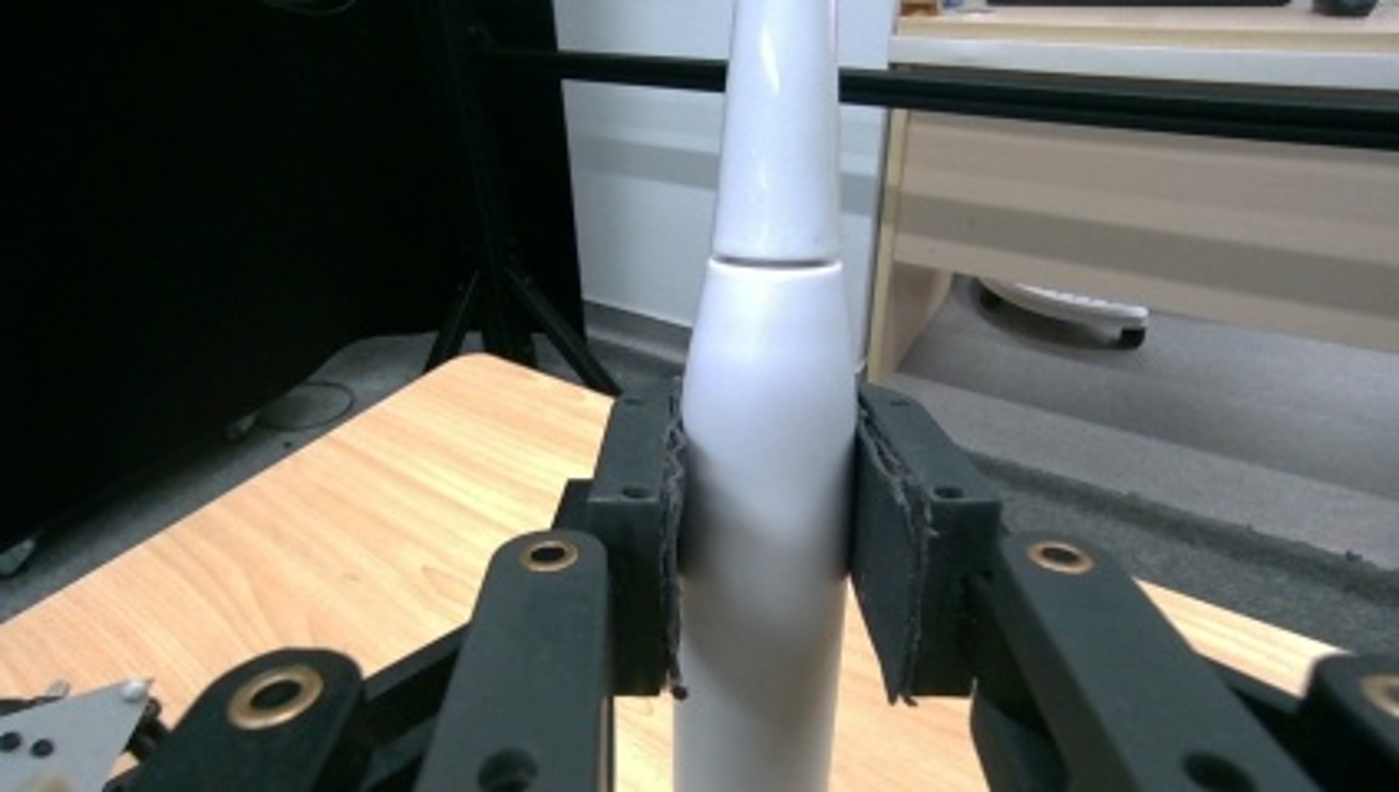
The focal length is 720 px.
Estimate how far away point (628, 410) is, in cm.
9.5
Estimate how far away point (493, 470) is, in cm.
46.0
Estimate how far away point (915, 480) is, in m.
0.077
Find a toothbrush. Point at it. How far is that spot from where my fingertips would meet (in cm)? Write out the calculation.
Where the fingertips would meet: at (755, 437), depth ≈ 11.2 cm
Toothbrush: at (767, 397), depth ≈ 8.6 cm
Forward = object depth - fingertip depth = 8.6 - 11.2 = -2.6 cm
Right of the fingertips ≈ -0.1 cm
Down from the fingertips ≈ -0.6 cm
Straight-line distance = sqrt(forward^2 + right^2 + down^2) = sqrt((-2.6)^2 + (-0.1)^2 + (-0.6)^2) = 2.7 cm
